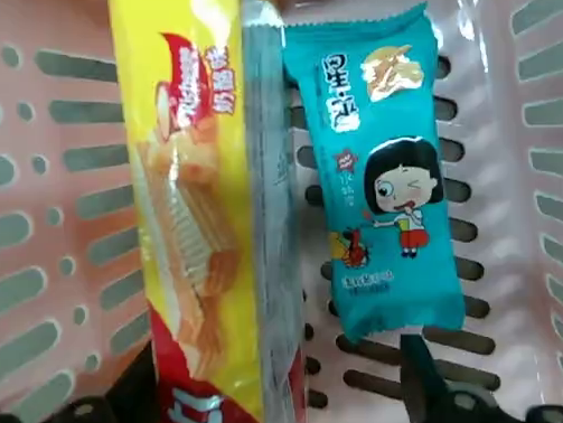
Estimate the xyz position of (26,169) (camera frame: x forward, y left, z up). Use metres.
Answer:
(0.132, 0.075, 0.013)

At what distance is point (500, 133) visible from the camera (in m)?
0.173

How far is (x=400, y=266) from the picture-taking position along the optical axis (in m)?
0.163

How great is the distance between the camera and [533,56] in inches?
5.50

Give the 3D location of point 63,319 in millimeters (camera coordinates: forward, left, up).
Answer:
(138, 66, -33)

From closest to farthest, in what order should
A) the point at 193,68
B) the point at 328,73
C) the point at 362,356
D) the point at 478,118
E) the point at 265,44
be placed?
the point at 193,68 < the point at 265,44 < the point at 328,73 < the point at 478,118 < the point at 362,356

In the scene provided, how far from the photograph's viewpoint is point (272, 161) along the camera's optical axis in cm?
13.3

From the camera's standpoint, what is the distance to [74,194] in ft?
0.491

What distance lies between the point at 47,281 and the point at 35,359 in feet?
0.071

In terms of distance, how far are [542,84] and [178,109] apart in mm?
119

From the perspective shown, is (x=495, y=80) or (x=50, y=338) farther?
(x=495, y=80)

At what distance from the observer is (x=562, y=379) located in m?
0.172

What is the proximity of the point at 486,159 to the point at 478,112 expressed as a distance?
0.021 metres

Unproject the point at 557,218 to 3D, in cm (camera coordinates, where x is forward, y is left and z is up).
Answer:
(14.7, -9.8, -0.3)

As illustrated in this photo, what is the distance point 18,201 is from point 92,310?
43 millimetres

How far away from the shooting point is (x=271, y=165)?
0.430 ft

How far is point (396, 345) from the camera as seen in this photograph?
0.205 m

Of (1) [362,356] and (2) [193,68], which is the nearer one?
(2) [193,68]

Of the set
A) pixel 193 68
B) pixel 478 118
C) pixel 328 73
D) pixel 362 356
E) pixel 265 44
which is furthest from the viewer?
pixel 362 356

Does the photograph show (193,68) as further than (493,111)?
No

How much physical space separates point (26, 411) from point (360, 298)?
0.364ft

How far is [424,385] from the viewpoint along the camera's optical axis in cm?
10.7

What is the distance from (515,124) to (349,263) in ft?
0.282
